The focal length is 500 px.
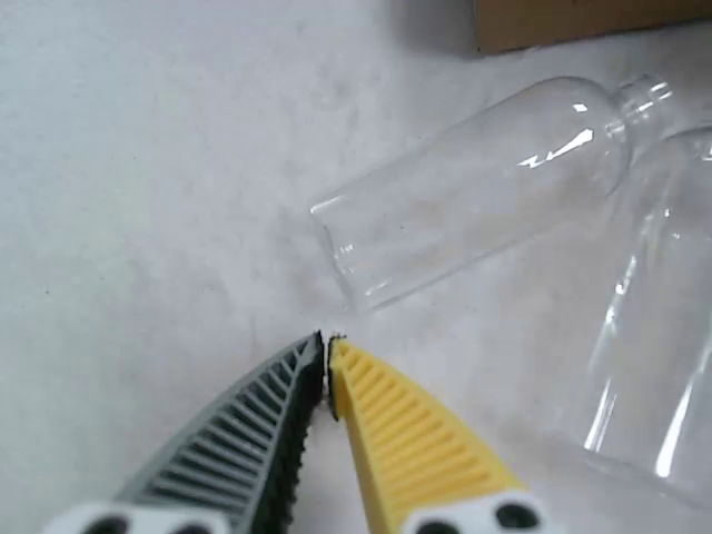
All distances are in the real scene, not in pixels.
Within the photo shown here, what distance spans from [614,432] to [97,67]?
27.8 cm

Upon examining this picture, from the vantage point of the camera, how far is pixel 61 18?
28.2 centimetres

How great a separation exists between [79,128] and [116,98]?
2.3cm

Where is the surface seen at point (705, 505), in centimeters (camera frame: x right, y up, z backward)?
(8.9, -6.0, -12.7)

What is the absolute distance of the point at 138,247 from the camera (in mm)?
208

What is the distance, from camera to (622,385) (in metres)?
0.142

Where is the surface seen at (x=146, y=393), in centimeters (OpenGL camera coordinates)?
(-7.7, -4.5, -18.5)

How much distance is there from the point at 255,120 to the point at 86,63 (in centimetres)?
11.6

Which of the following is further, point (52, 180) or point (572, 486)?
point (52, 180)

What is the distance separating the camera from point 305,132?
20.4cm

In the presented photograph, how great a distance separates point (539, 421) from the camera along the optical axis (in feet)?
0.475

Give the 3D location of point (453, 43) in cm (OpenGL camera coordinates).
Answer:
(3.7, 8.9, -19.8)

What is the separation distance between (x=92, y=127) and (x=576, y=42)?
21.5 centimetres

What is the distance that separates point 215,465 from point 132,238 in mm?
149

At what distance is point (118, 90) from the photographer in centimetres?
24.5

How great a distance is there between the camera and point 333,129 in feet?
0.658

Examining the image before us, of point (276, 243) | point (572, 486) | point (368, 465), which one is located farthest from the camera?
point (276, 243)

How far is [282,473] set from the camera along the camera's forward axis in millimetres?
93

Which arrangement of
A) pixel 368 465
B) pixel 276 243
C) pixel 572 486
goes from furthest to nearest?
pixel 276 243 → pixel 572 486 → pixel 368 465

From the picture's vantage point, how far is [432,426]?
101mm

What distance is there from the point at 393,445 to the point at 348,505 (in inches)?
2.61

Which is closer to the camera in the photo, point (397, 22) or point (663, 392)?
point (663, 392)
